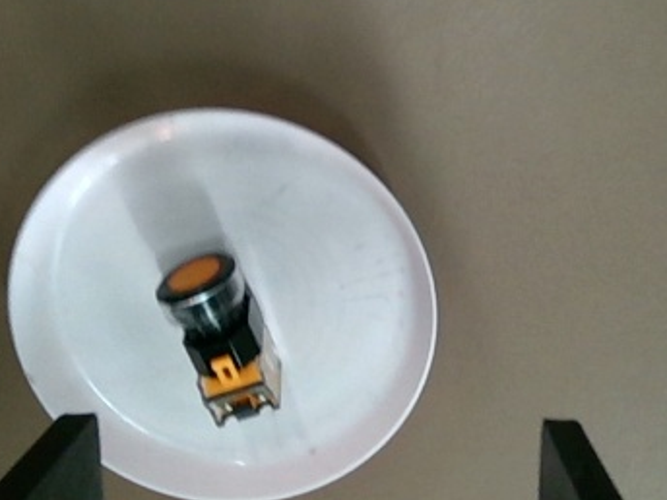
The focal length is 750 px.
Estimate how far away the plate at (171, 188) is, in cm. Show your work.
True size ~ 18.7 cm
Edges: (73, 156), (371, 454)
Size in the image = sqrt((371 - 73)**2 + (454 - 156)**2) = 421 px
Depth = focal length * true size / size in the image = 750 * 18.7 / 421 = 33.3 cm
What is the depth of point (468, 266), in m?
0.342
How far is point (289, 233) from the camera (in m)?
0.334
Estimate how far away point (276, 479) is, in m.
0.352
